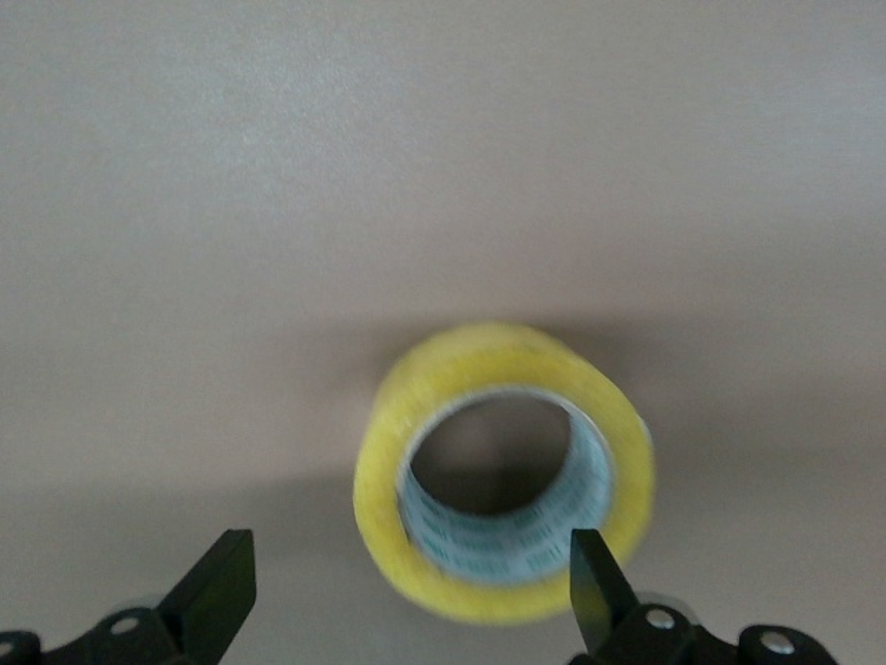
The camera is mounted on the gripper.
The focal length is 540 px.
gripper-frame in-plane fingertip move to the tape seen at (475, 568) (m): 0.021 to the right; 0.024 down
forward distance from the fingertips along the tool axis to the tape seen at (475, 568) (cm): 2.9
